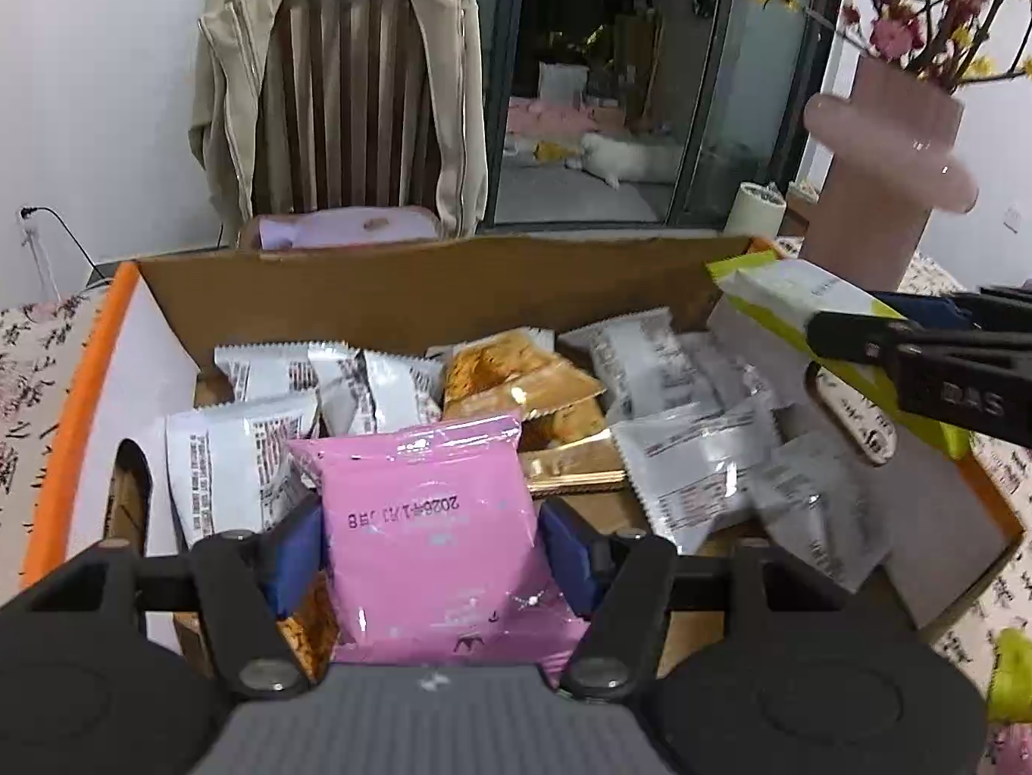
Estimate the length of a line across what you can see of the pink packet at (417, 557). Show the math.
True size ~ 5.3 cm
Opposite edges: (329, 576), (537, 533)
Size in the image = sqrt((537 - 329)**2 + (576 - 533)**2) = 212 px
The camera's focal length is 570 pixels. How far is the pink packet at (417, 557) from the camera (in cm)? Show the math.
Depth = focal length * true size / size in the image = 570 * 5.3 / 212 = 14.2 cm
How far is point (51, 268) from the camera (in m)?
1.17
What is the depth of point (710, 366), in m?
0.27
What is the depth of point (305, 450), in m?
0.15
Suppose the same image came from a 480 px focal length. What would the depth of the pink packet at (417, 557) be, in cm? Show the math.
Depth = focal length * true size / size in the image = 480 * 5.3 / 212 = 12.0 cm
